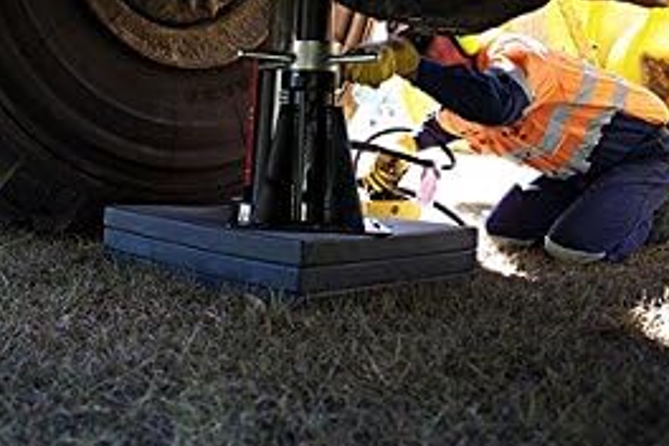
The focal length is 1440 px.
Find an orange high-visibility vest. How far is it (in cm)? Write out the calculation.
Location: (553, 107)
Opposite edges: (442, 110), (667, 110)
Size in pixels = 667 − 442 = 225 px
Actual size ≈ 75.4 cm
Depth = focal length × actual size ÷ size in pixels = 1440 × 75.4 ÷ 225 = 482.6 cm
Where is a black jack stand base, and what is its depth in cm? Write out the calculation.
Location: (287, 252)
Opposite edges: (105, 239), (475, 264)
Size in pixels = √((475 − 105)² + (264 − 239)²) = 371 px
Actual size ≈ 89.0 cm
Depth = focal length × actual size ÷ size in pixels = 1440 × 89.0 ÷ 371 = 345.4 cm
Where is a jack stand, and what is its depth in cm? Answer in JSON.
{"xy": [295, 191], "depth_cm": 351.9}
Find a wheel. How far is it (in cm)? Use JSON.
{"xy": [44, 62], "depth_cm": 378.6}
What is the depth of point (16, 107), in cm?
376.4
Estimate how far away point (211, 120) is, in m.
4.091
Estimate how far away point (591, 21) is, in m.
5.724
